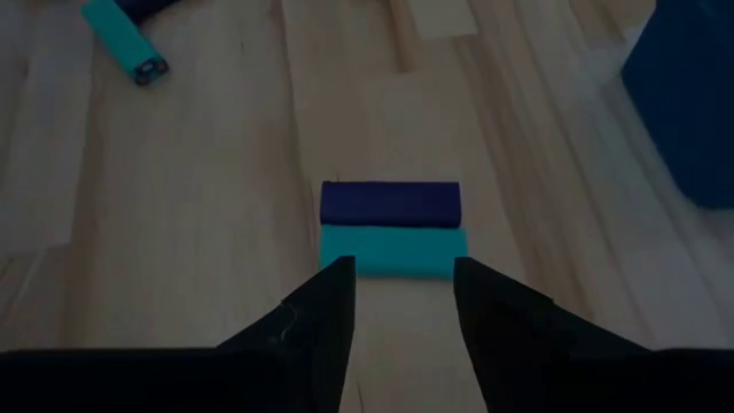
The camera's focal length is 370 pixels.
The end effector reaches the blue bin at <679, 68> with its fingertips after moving 6.0 in right, 2.2 in up and 4.5 in forward.
